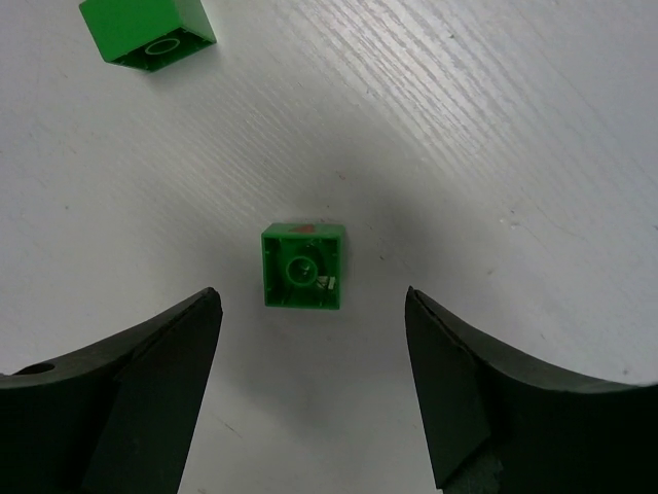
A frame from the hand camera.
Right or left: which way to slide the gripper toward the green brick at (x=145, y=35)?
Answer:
left
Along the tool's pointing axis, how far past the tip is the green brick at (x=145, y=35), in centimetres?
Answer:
6.1 centimeters
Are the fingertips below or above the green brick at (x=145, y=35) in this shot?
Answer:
below
